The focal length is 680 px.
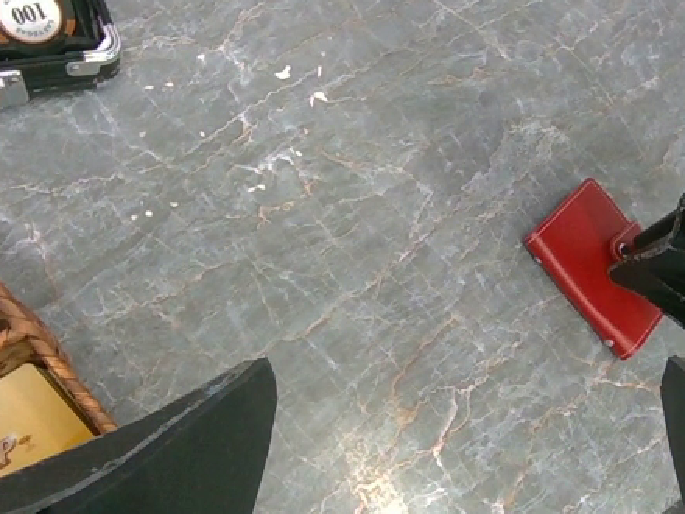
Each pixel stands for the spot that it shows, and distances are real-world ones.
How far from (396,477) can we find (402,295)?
0.341 feet

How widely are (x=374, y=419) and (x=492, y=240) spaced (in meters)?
0.139

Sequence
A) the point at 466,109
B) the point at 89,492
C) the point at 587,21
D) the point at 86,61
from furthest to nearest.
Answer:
the point at 587,21 > the point at 466,109 > the point at 86,61 > the point at 89,492

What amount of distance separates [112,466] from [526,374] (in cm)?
34.6

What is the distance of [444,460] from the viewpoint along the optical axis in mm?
375

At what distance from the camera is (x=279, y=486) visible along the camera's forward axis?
0.351 meters

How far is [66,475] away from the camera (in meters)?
0.091

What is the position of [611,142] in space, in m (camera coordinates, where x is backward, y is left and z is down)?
(-0.480, -0.199, -0.086)

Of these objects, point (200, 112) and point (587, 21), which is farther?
point (587, 21)

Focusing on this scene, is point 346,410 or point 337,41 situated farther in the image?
point 337,41

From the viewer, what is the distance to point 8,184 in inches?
14.41

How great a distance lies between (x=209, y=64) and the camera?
413 millimetres

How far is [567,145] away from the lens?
1.532ft

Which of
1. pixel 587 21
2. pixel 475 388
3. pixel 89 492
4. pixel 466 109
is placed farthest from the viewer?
pixel 587 21

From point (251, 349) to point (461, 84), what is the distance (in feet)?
0.746

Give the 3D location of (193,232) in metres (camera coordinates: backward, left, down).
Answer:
(-0.381, 0.076, -0.012)

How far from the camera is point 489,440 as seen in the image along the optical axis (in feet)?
1.264

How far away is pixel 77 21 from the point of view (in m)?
0.374

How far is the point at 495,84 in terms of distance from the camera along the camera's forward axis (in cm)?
46.5

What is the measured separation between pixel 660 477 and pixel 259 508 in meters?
0.256

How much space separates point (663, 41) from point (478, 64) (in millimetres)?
187

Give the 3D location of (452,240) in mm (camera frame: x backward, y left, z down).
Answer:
(-419, -69, -10)

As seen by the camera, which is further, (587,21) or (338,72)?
(587,21)
